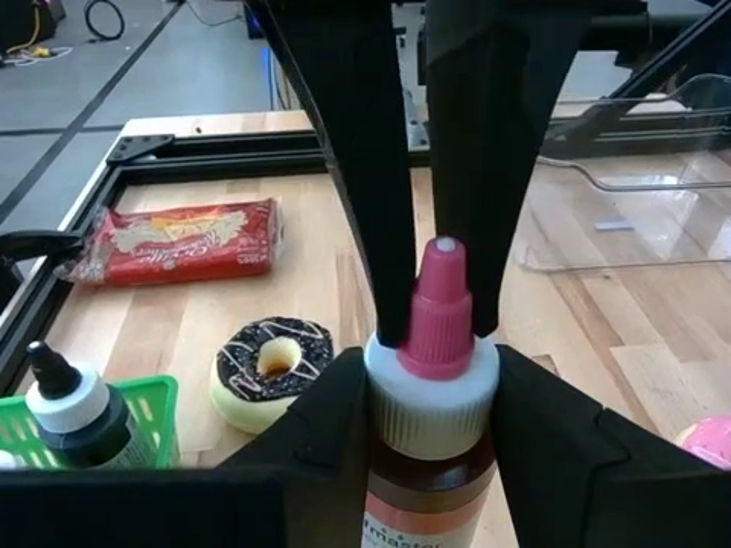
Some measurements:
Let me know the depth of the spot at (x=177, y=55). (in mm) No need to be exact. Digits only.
3538

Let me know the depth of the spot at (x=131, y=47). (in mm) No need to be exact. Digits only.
3716

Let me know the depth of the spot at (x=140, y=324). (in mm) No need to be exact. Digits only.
373

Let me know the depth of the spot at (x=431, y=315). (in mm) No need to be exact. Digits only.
82

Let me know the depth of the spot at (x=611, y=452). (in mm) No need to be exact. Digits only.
60

